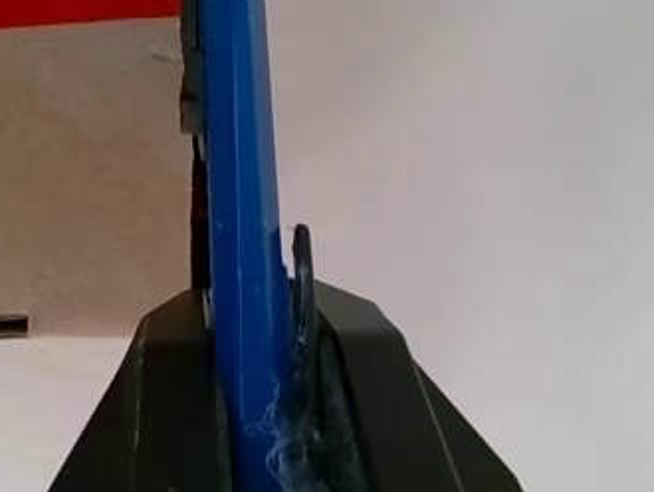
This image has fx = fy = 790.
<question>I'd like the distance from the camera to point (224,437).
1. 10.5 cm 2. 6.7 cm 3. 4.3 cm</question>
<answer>2.</answer>
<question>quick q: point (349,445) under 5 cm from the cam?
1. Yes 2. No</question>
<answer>2.</answer>
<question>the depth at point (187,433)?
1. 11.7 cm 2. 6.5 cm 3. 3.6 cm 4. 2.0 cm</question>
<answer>2.</answer>
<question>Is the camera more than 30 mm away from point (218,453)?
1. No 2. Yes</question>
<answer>2.</answer>
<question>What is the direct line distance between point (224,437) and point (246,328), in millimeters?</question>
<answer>10 mm.</answer>
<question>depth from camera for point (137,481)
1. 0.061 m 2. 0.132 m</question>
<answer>1.</answer>
